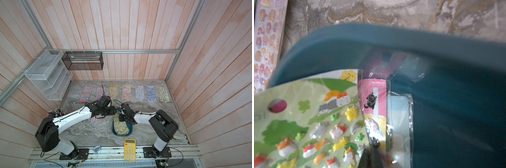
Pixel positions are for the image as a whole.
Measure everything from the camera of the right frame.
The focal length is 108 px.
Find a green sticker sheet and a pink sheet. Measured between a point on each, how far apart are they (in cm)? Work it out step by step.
Green sticker sheet: at (289, 131), depth ≈ 7.0 cm
Pink sheet: at (373, 98), depth ≈ 8.7 cm
Gap in the image plane ≈ 5.8 cm
Depth gap = 8.7 - 7.0 = 1.7 cm
Total distance = sqrt(gap in the image plane^2 + depth gap^2) = sqrt(5.8^2 + 1.7^2) = 6.0 cm
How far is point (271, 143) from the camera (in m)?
0.067
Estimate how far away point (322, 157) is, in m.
0.082
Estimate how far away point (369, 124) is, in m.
0.088
